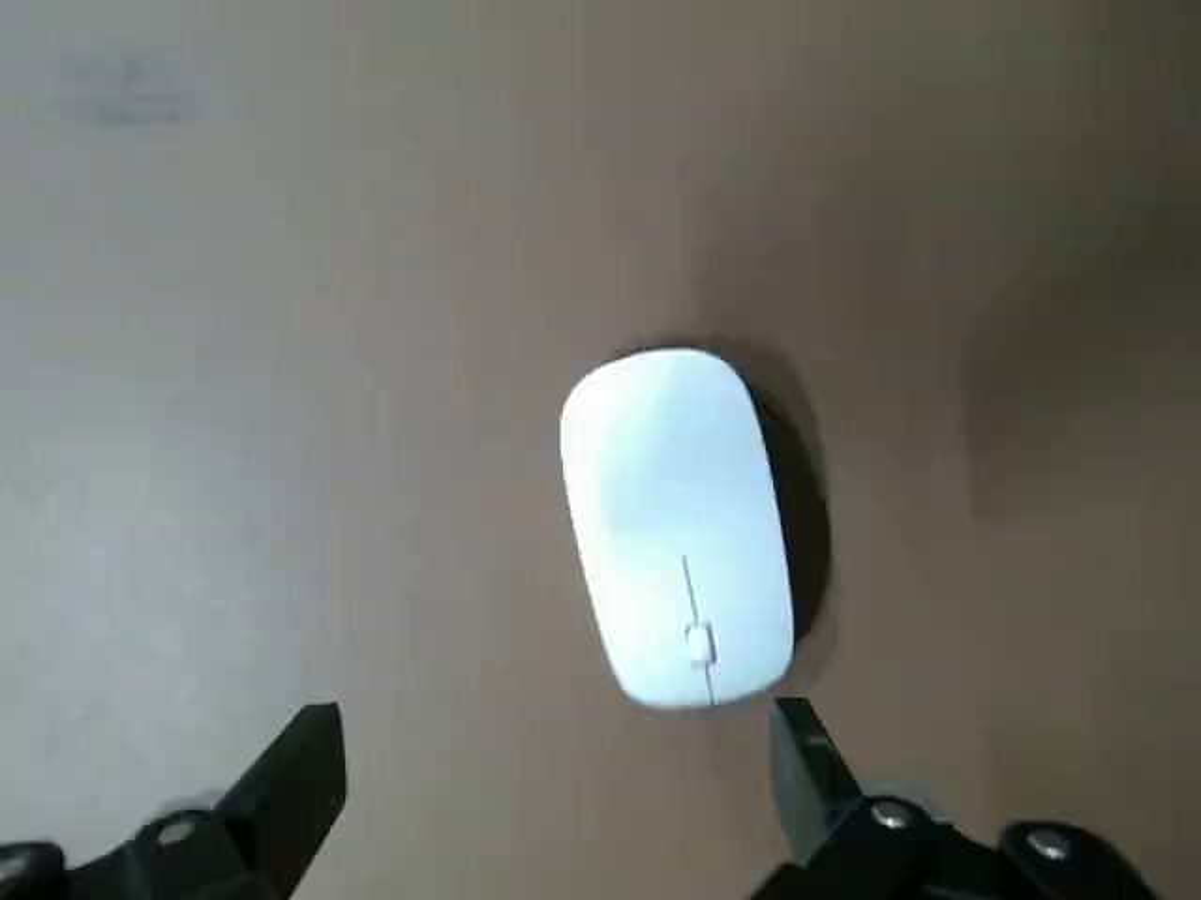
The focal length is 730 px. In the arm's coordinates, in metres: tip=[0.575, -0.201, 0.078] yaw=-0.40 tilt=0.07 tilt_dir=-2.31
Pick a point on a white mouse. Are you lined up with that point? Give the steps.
White mouse: at (661, 439)
Going straight down, the gripper lands at: (583, 577)
Error right in the picture ≈ 0.024 m
Error up in the picture ≈ 0.048 m
Picture right, in the arm's axes = (cos(yaw), sin(yaw)) = (cos(-0.40), sin(-0.40)) = (0.921, -0.389)
Picture up, in the arm's axes = (-sin(yaw), cos(yaw)) = (0.389, 0.921)
Move = error right · picture right + error up · picture up = 0.024 · (0.921, -0.389) + 0.048 · (0.389, 0.921) = (0.041, 0.035) m
Goal = tip + move = (0.575, -0.201) + (0.041, 0.035) = (0.616, -0.166) m
Length of the move = √(0.041² + 0.035²) = 0.054 m
Lined up (within 0.02 m)? 0.054 ≥ 0.02, so no
